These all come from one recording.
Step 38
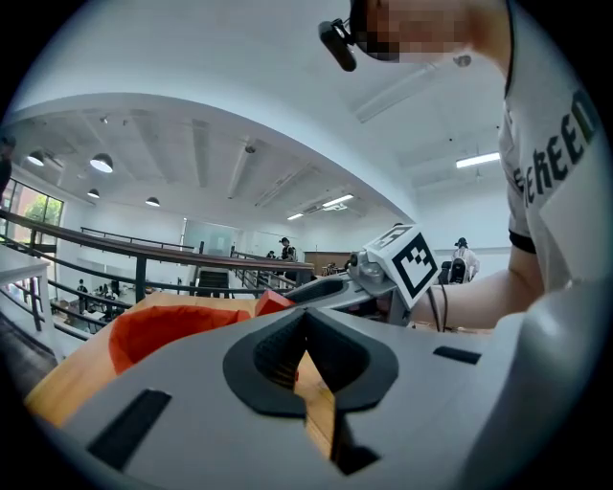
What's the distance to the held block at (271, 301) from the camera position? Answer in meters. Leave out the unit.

0.15

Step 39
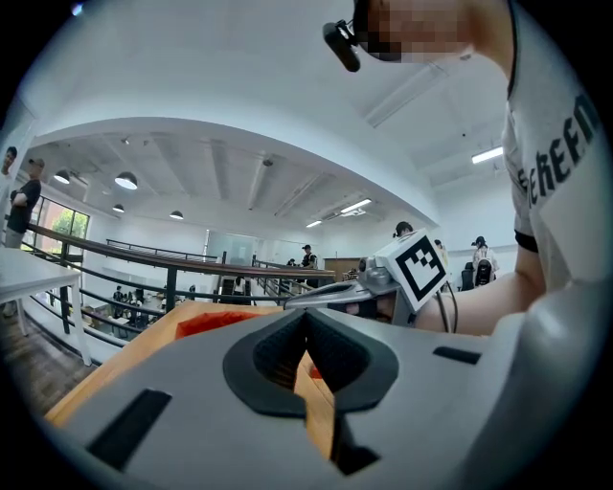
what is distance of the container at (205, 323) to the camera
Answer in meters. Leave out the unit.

0.20

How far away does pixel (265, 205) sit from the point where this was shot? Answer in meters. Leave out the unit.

5.52

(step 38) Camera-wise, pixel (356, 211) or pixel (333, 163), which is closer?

pixel (333, 163)

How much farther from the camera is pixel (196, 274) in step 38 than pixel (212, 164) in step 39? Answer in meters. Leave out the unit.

0.97

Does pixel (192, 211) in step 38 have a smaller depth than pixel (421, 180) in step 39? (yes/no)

No.

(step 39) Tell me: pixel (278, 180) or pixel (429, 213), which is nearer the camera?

pixel (429, 213)

